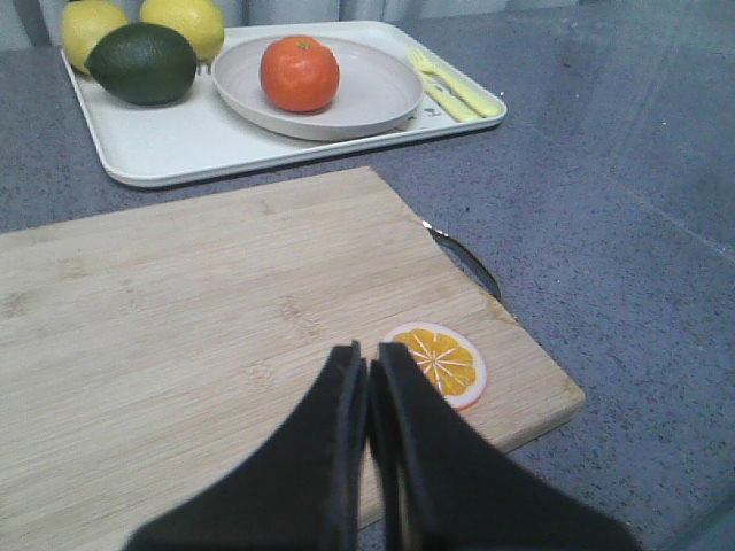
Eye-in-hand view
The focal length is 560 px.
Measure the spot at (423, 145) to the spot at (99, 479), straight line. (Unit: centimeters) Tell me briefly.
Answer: Close to 37.9 cm.
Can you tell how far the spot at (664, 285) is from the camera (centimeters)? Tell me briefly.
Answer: Roughly 40.0 cm from the viewpoint.
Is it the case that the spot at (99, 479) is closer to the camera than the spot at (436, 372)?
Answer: Yep
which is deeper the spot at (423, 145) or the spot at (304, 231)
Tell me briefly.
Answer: I think the spot at (423, 145).
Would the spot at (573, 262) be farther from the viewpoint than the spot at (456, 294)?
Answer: Yep
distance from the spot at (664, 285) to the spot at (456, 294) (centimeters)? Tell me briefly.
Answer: 16.4 cm or so.
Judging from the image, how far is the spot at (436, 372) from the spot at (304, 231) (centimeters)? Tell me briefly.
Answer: Close to 13.8 cm.
